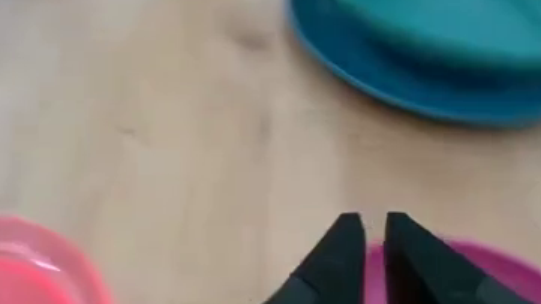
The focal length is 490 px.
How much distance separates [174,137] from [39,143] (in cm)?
7.8

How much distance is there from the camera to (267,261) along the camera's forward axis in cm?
25.6

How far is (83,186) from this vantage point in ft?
0.93

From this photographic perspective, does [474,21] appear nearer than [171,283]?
No

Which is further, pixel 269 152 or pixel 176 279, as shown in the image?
pixel 269 152

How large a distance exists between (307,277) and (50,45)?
345 mm

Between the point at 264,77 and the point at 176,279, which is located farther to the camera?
the point at 264,77

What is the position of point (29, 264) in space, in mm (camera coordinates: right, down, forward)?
(-118, 56, 252)

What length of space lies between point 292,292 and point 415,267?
2.1 centimetres

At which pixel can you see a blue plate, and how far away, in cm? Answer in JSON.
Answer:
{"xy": [354, 51], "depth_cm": 34.6}

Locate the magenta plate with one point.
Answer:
(520,291)

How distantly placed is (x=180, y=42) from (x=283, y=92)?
90 mm

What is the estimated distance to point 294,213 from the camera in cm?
27.6

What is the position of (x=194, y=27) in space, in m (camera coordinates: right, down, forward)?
(-0.057, -0.095, 0.386)

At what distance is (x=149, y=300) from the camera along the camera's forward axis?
24.1cm

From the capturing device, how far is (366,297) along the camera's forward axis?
0.798ft

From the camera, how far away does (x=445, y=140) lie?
317mm

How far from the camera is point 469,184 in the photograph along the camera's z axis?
0.29 metres

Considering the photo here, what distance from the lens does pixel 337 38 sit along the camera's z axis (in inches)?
13.95
